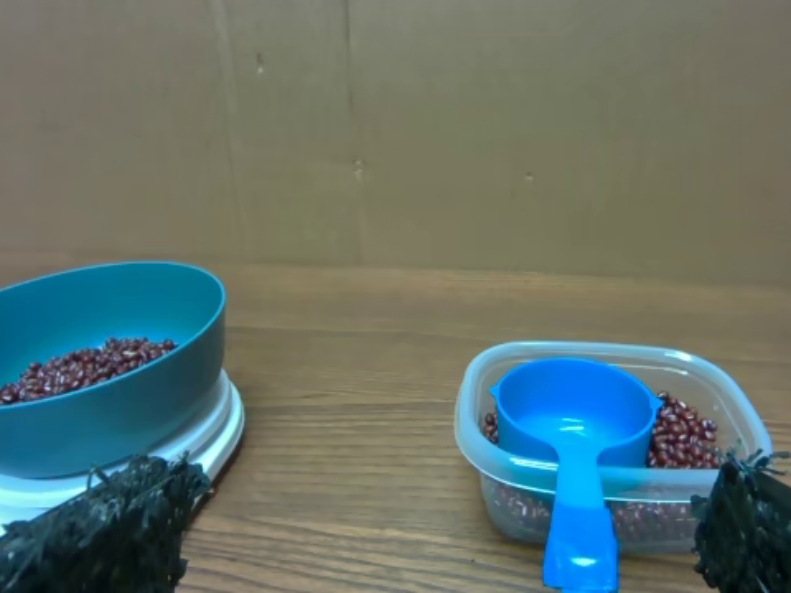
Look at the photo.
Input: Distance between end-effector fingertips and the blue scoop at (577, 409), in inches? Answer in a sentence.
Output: Measured from the fingertips, the blue scoop at (577, 409) is 10.1 inches away.
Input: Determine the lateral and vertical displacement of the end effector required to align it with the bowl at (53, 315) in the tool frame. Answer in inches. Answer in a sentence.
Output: The in-plane displacement from the gripper axis to the bowl at (53, 315) amounts to 11.1 inches left and 3.8 inches down.
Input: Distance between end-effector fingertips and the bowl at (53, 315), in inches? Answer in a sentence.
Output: Measured from the fingertips, the bowl at (53, 315) is 15.5 inches away.
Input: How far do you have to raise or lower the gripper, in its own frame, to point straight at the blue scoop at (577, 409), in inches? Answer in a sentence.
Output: The up/down offset of the blue scoop at (577, 409) from the tool axis, in the gripper frame, is 5.3 inches down.
